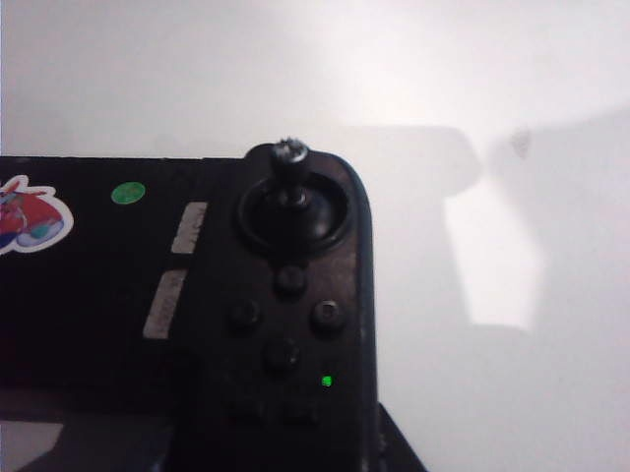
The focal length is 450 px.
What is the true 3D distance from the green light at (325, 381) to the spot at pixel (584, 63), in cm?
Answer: Straight line: 20cm.
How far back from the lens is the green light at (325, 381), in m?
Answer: 0.09m or so.
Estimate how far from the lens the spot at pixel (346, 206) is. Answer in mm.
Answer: About 115mm from the camera.
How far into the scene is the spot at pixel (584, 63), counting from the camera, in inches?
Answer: Somewhere near 8in.
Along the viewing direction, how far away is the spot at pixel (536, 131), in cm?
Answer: The camera is 18cm from the spot at pixel (536, 131).
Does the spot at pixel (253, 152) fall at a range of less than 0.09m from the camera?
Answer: no
